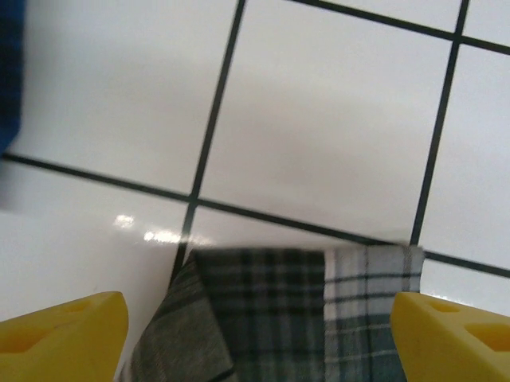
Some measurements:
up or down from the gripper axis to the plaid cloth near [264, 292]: down
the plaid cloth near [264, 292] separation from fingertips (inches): 1.7
